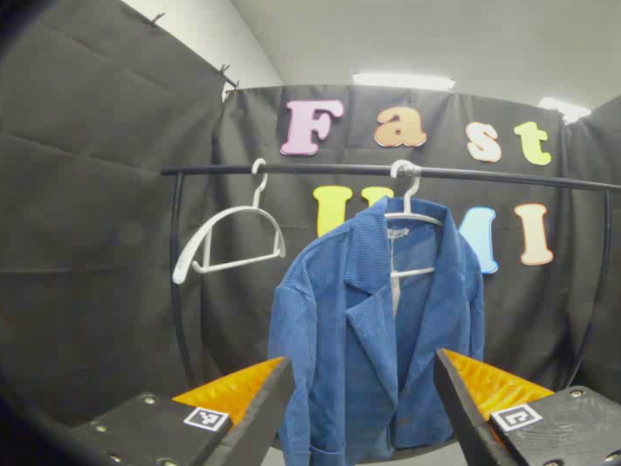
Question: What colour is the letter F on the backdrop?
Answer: Light pink

Question: How far is the black rail at (502,177) from me, looking through this camera, in cm? Format: JSON
Answer: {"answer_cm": 37.1}

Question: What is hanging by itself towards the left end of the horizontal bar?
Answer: An empty clothes hanger

Question: How far into the scene is the point at (237,240), counting from the camera, in cm? Format: JSON
Answer: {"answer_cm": 115.6}

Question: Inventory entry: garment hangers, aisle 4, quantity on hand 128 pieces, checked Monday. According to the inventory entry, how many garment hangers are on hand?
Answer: 128 pieces

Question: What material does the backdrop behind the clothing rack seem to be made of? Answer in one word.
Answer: Fabric

